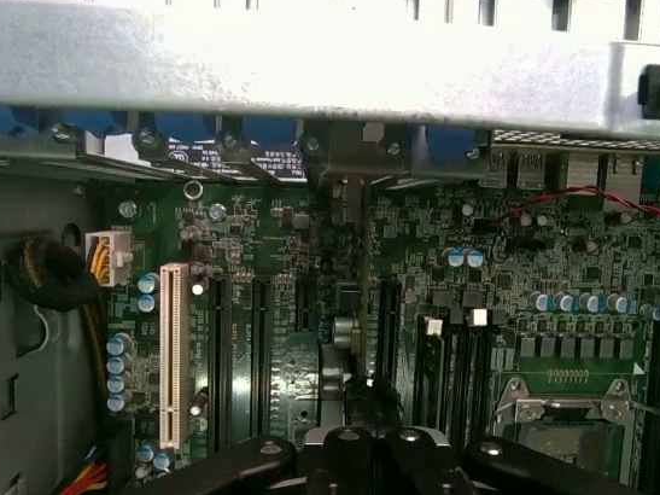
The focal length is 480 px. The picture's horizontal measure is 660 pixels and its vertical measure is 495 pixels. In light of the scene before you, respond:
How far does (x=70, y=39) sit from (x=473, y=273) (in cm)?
19.8

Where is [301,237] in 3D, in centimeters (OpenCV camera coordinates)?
(-1.4, -0.5, 23.0)

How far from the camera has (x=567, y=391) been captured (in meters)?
0.238

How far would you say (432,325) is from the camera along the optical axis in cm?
21.5

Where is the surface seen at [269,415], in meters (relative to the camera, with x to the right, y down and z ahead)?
(-0.030, 0.083, 0.235)

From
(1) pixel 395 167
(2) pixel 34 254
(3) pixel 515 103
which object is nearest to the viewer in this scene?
(3) pixel 515 103

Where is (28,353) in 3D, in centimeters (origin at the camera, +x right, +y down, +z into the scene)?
(-11.4, 4.0, 18.2)

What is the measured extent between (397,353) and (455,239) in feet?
0.204

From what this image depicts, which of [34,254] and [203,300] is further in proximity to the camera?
[203,300]

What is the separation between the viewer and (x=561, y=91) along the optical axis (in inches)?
3.10

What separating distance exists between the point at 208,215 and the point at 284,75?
0.522 ft

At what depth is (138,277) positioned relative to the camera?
228 millimetres

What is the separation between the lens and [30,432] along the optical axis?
0.185m

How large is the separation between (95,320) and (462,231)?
0.179 m

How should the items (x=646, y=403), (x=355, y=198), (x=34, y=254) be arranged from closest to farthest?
1. (x=34, y=254)
2. (x=355, y=198)
3. (x=646, y=403)

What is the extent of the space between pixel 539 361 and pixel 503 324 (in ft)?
0.137

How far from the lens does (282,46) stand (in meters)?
0.077

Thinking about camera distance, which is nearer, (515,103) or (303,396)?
(515,103)

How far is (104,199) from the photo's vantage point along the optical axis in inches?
8.87

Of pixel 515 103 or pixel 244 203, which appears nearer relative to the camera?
pixel 515 103

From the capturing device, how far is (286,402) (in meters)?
0.235

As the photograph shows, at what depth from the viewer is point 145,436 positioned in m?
0.231

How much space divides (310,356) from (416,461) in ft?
0.463
